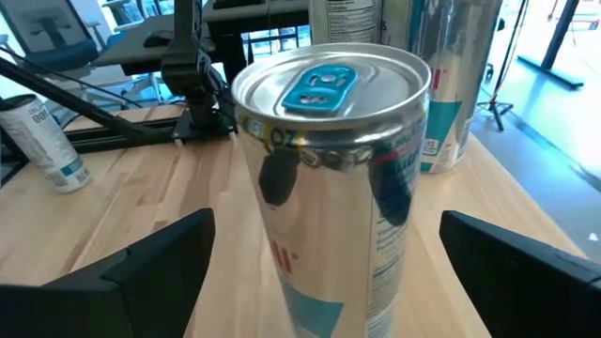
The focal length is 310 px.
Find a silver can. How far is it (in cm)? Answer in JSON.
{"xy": [345, 19], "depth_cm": 22.0}
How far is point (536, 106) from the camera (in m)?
2.200
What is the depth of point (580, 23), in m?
2.937
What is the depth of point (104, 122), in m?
0.577
